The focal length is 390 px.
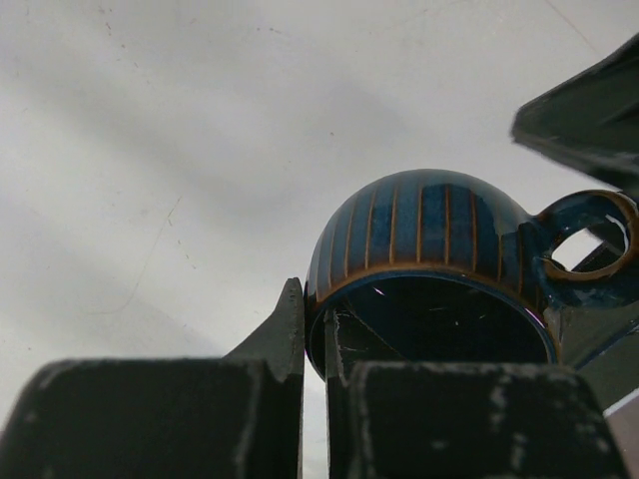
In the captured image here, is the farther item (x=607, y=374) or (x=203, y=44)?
(x=607, y=374)

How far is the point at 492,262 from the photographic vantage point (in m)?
0.093

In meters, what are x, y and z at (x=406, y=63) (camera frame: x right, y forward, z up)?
(0.060, 0.282, 0.130)

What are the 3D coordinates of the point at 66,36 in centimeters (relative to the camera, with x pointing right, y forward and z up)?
(-19.8, 29.3, 15.7)

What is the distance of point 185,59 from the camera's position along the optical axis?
0.292 meters

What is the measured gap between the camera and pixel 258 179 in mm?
324

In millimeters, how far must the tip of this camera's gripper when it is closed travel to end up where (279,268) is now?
209

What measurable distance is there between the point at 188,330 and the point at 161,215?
12.3 centimetres

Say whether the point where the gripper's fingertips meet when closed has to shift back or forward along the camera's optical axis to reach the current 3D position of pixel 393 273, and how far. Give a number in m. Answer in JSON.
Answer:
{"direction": "back", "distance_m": 0.056}

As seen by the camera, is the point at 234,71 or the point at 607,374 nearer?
the point at 234,71

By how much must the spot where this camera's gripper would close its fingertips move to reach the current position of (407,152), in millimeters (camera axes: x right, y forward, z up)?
(68, 157, 88)

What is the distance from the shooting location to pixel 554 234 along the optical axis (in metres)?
0.107

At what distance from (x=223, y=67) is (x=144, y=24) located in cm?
6.5

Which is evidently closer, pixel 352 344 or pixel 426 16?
pixel 352 344

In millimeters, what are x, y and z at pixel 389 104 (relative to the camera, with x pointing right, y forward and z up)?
(50, 293, 104)

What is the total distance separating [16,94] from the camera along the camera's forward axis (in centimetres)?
31.2

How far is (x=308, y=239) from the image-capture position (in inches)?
13.42

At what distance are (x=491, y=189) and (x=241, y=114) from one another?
24.0 cm

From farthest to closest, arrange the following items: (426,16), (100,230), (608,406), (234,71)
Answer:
1. (608,406)
2. (100,230)
3. (234,71)
4. (426,16)

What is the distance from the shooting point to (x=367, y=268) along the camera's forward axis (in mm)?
96

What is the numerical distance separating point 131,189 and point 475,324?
30.7 centimetres

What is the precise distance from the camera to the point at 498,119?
29.1cm

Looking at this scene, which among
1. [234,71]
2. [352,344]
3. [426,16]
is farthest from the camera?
[234,71]

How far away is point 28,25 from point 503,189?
392 millimetres

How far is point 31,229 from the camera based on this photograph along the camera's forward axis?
0.358 metres

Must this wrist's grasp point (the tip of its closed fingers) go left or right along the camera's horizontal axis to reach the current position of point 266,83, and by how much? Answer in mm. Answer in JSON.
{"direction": "left", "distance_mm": 43}

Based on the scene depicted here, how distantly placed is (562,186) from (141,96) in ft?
1.129
